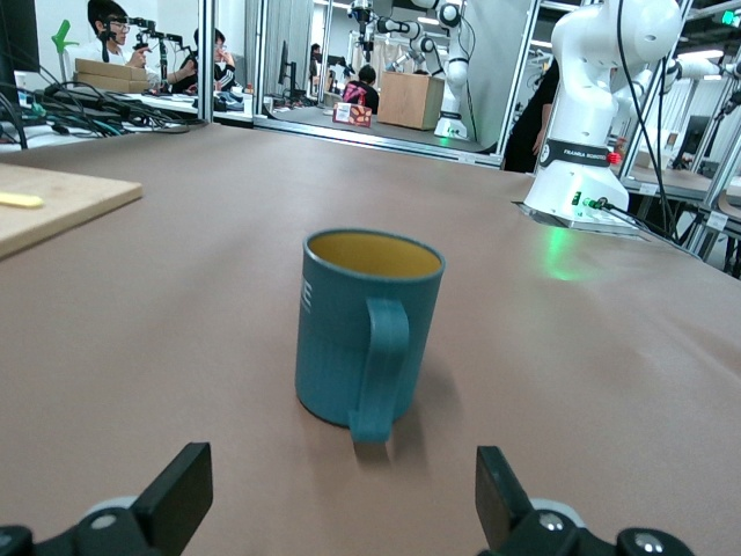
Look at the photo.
Question: From this photo, how wide is the cup at <372, 283>?
Answer: Roughly 70 millimetres

Question: How long is the cup at <372, 283> physically?
Answer: Roughly 119 millimetres

